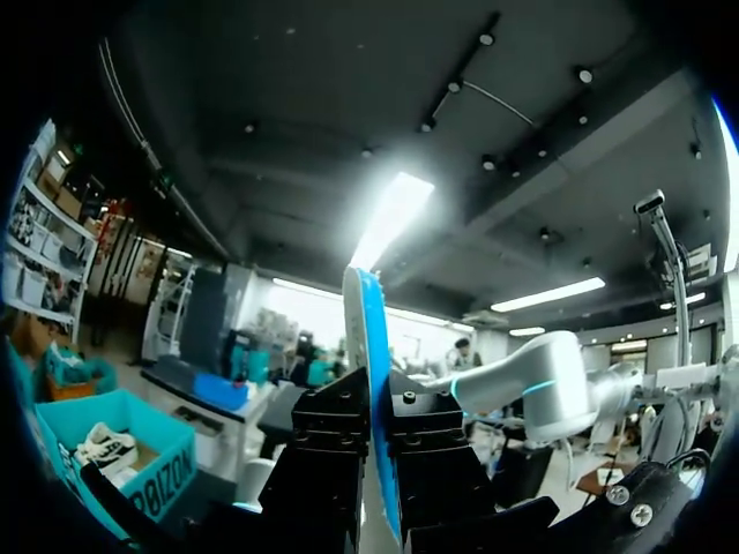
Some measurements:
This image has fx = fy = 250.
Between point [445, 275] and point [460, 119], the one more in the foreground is point [460, 119].
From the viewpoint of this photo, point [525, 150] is 4.7 ft away.
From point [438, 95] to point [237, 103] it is 5.6 ft.
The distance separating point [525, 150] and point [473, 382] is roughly 6.2 ft.
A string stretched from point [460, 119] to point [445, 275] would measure 8.6 ft.
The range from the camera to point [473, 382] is 1.3 ft.
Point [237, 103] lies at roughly 4.8 ft from the camera.
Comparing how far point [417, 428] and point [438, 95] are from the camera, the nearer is point [417, 428].
